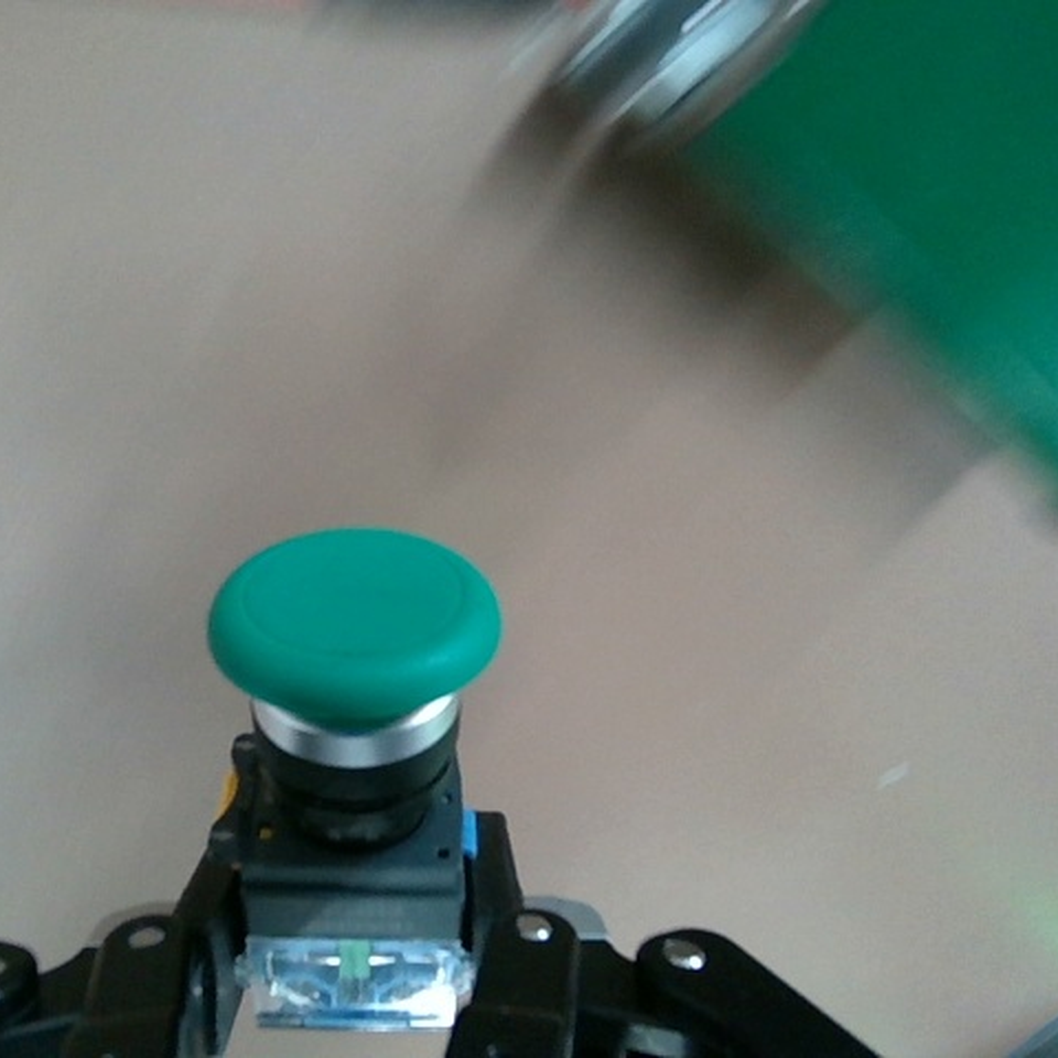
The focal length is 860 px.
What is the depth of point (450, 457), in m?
0.253
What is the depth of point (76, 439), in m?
0.235
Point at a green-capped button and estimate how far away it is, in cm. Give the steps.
Location: (344, 627)
Endpoints: (210, 629), (499, 629)
Apparent size = 499 - 210 = 289 px
Real size ≈ 3.6 cm
Distance from the camera = focal length × real size / apparent size = 860 × 3.6 / 289 = 10.7 cm
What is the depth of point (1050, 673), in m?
0.324
